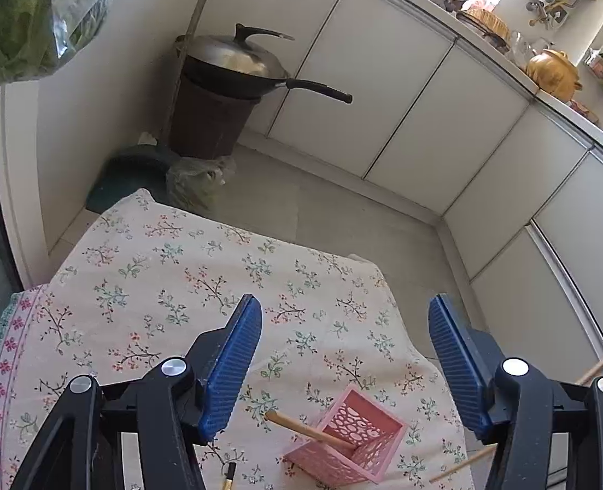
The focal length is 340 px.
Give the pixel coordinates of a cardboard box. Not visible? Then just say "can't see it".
can't see it
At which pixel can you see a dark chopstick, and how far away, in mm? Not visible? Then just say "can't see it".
(226, 489), 267 millimetres
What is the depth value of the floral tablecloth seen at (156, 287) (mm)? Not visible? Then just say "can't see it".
399 millimetres.
